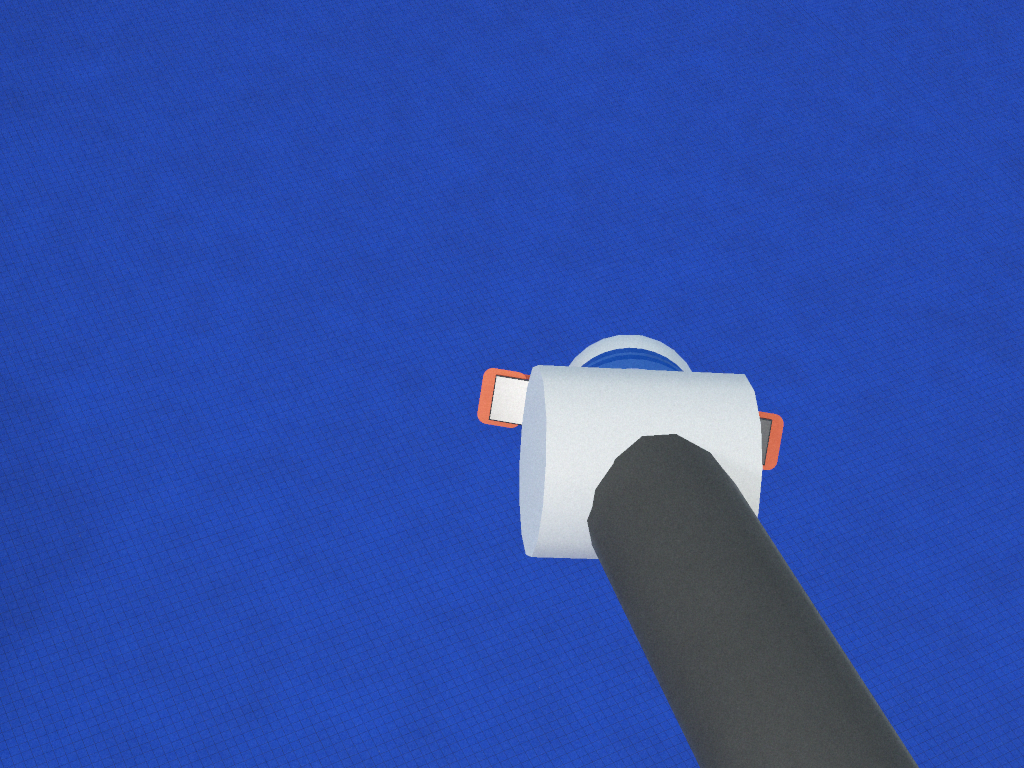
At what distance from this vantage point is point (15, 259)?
7.151 feet

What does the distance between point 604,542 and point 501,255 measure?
6.099 ft

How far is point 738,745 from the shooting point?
1.212 feet

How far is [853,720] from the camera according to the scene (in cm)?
36.3

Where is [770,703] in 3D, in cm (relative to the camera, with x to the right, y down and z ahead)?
(5.8, 7.1, 37.1)

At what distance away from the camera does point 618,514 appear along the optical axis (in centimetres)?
44.6

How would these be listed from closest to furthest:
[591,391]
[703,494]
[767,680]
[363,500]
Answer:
[767,680] < [703,494] < [591,391] < [363,500]

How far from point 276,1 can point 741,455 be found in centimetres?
228.6

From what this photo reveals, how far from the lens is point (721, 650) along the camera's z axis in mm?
389

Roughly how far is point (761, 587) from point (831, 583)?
1625mm

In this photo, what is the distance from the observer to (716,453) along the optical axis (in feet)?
1.521

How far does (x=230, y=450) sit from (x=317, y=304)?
0.272 m

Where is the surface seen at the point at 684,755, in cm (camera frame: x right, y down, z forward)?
(18.7, 40.3, 180.5)

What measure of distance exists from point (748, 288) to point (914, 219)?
32.0cm

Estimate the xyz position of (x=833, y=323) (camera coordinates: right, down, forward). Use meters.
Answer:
(0.442, -0.083, 2.284)

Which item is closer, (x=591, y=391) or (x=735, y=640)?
(x=735, y=640)

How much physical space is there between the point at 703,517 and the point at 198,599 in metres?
1.505

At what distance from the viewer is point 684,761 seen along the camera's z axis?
5.907 ft

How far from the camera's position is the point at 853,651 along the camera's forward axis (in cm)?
192.3

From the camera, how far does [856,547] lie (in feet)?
6.648

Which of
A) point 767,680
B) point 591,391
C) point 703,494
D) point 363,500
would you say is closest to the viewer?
point 767,680

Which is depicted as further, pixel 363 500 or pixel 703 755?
pixel 363 500
